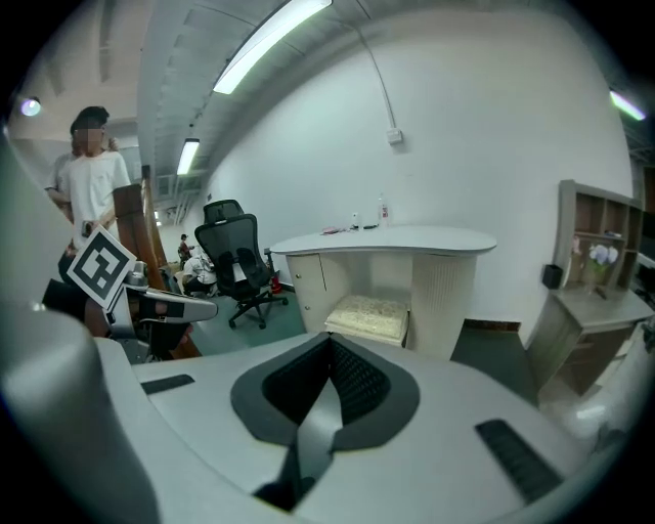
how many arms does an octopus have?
Eight

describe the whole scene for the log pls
A wide fisheye view of an indoor room with white walls and strip lights on the ceiling. A pale curved desk stands against the wall with a bottle on top, with a black office chair to its left and a shelved desk unit holding flowers to the right. A person in a white t-shirt stands at the left near a black and white square marker, and the pale gripper fills the foreground.

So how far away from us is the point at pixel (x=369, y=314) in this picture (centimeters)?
approximately 65.6 centimetres

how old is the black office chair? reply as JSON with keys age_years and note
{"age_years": null, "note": "can't tell the chair's age from a photo"}

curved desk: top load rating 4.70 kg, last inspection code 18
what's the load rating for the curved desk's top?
4.70 kg

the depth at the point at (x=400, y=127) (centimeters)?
approximately 71.0 centimetres

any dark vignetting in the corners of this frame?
Yes, the corners are black.

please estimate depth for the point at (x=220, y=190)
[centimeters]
approximately 226.3 centimetres

